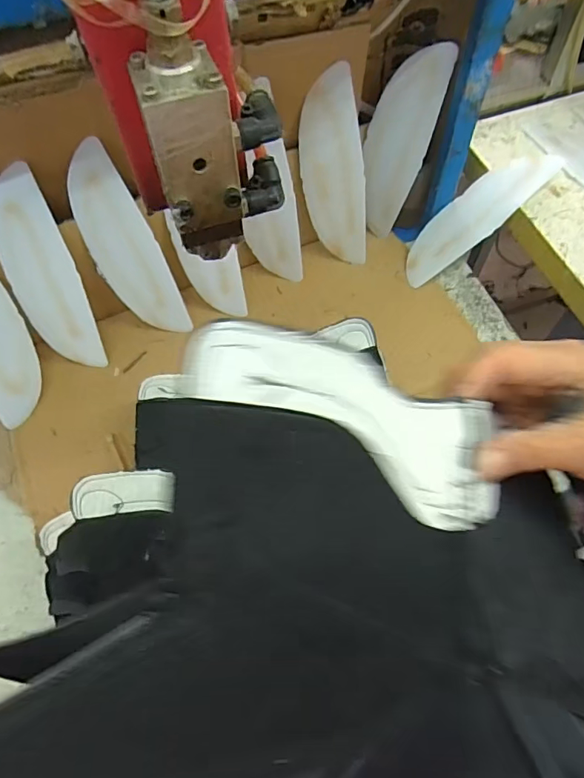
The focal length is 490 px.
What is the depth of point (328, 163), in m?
0.570
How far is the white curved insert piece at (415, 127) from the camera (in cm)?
58.2
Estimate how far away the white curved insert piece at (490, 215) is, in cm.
61.5
